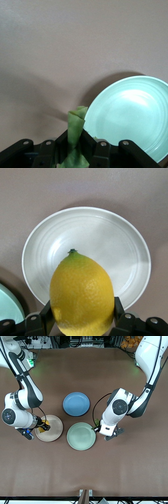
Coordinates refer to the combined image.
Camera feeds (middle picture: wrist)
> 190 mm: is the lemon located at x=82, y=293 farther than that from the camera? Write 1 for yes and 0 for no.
0
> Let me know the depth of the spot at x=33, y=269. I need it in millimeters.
Maybe 238 mm.
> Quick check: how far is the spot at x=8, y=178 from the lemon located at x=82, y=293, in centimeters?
approx 19.7 cm
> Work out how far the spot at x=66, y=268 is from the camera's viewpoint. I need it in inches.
The spot at x=66, y=268 sits about 4.7 in away.
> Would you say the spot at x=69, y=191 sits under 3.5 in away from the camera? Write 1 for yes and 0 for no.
0
